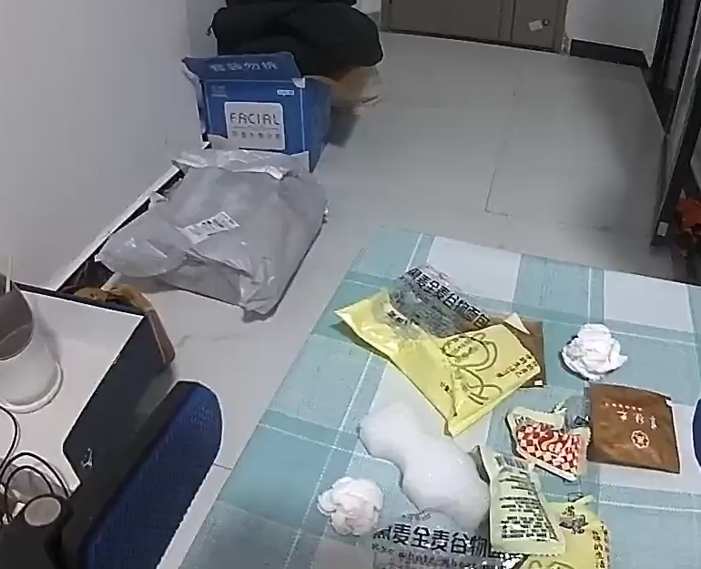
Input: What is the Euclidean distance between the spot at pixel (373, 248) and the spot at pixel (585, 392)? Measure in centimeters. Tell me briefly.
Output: ~21.1 centimeters
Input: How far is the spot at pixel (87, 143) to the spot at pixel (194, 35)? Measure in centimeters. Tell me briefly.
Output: They're about 42.5 centimeters apart.
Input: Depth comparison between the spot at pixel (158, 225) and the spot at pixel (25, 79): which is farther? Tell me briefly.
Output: The spot at pixel (158, 225) is further.
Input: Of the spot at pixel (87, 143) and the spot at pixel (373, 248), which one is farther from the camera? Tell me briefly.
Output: The spot at pixel (87, 143) is further away.
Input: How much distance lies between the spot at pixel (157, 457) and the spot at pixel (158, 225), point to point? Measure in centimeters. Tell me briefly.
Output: About 97.4 centimeters, straight-line.
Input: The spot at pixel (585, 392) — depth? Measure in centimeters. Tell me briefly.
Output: Maybe 33.7 centimeters.
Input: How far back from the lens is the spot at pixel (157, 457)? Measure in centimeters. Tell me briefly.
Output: It's 8.8 centimeters away.
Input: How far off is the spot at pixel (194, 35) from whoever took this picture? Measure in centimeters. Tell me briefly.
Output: Around 122.7 centimeters.
